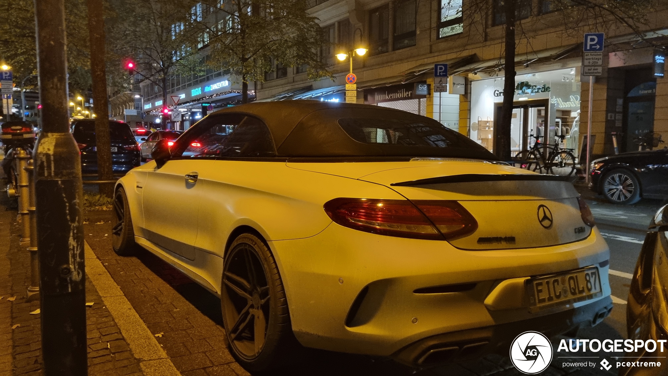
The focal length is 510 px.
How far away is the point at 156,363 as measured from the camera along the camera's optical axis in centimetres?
288

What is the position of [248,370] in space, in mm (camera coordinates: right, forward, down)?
(-464, 2777, 987)

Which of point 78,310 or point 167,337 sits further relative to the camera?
point 167,337

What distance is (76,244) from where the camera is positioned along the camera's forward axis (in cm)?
242

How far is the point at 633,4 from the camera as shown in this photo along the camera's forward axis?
40.3 ft

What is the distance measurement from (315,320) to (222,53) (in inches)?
735

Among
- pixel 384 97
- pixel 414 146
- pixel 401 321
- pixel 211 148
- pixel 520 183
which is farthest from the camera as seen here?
pixel 384 97

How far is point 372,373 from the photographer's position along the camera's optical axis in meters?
2.88

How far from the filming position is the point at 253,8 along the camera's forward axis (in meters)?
19.6

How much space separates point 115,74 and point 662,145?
106 feet

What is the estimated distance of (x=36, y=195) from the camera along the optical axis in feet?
7.81

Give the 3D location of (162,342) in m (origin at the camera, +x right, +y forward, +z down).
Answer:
(-1.07, 3.21, 0.97)

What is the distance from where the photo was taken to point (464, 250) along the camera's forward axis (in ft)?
7.31

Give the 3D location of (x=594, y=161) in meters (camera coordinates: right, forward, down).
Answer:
(5.32, 10.46, -0.54)

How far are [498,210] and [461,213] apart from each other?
0.21 m

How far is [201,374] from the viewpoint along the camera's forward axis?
2809mm

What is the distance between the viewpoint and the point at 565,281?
2.42m

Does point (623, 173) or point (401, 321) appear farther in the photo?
point (623, 173)

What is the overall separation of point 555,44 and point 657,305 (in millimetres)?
15409

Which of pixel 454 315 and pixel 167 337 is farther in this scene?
pixel 167 337

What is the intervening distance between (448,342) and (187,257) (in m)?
2.14

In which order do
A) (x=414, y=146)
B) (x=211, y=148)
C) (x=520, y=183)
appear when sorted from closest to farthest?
(x=520, y=183) → (x=414, y=146) → (x=211, y=148)

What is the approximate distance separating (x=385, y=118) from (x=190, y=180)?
144 cm
